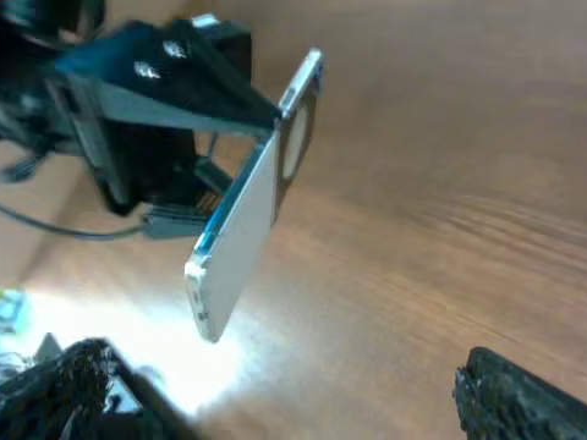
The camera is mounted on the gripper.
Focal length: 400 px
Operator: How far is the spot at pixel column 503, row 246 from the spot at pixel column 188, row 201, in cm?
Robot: distance from the spot at pixel column 503, row 246 to the spot at pixel column 188, row 201 is roughly 26.1 centimetres
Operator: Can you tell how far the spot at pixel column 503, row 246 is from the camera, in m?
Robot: Seen from the camera, the spot at pixel column 503, row 246 lies at a depth of 0.338 metres.
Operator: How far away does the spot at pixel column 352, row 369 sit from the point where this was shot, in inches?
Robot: The distance between the lens and the spot at pixel column 352, row 369 is 14.4 inches.
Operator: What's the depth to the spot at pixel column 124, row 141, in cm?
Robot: The spot at pixel column 124, row 141 has a depth from the camera of 20.6 centimetres.
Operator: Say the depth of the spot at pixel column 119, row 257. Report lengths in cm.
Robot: The spot at pixel column 119, row 257 sits 64.4 centimetres from the camera.
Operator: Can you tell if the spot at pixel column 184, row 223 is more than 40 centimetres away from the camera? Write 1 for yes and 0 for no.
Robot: 0
